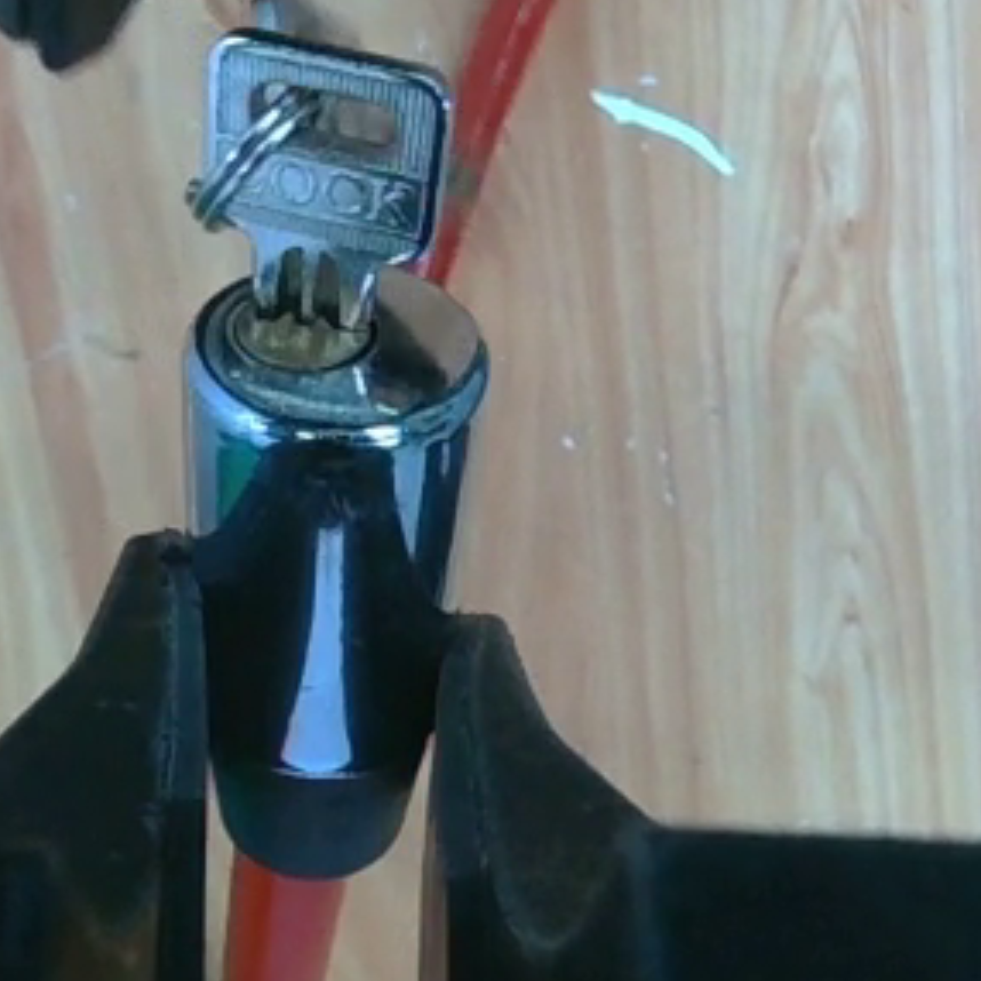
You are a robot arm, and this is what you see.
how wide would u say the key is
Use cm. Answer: 1.7
